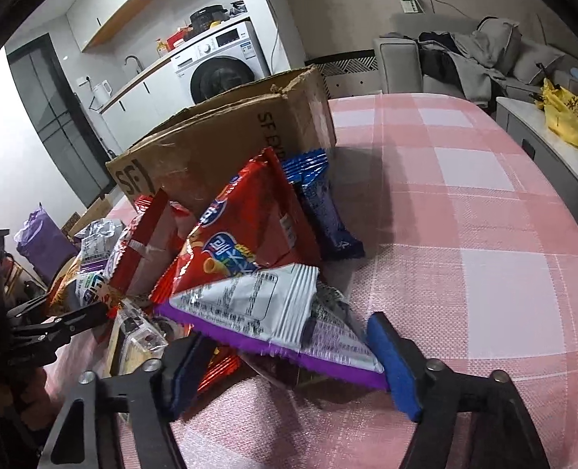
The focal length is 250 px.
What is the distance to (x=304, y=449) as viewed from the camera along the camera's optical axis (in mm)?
102

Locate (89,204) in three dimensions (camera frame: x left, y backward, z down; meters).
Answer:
(2.432, -2.280, -0.416)

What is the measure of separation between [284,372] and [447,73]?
1666mm

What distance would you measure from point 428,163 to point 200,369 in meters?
0.30

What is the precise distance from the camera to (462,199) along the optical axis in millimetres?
200

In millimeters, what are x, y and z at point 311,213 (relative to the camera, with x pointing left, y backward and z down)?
(-15, -167, -14)

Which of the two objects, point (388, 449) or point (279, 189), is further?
point (279, 189)

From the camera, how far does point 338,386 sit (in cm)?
12.7

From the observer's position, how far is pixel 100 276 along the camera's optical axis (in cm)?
19.7

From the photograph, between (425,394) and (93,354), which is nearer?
(425,394)

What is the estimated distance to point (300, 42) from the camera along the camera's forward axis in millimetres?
1839

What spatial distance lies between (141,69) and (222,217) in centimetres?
353.6

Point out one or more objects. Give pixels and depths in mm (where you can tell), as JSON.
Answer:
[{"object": "grey sofa", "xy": [400, 66], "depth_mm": 1122}, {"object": "yellow bag", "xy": [568, 114]}, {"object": "purple bag", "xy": [43, 241]}, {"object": "white kettle", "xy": [102, 90]}]

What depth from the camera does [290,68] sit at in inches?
64.32

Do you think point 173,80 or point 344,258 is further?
point 173,80

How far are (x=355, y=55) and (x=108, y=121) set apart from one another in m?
2.97

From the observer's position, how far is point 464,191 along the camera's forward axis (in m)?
0.21

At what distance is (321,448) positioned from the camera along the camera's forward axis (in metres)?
0.10
